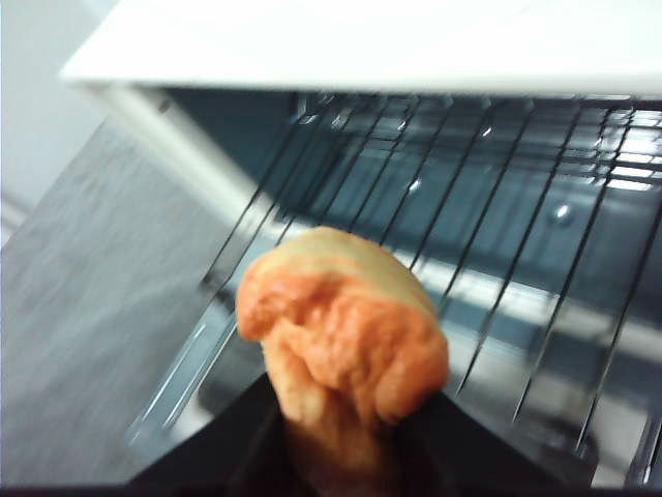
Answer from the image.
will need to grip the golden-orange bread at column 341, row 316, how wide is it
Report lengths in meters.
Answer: 0.032 m wide.
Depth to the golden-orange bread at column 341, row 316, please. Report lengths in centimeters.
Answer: It's about 8.1 cm away.
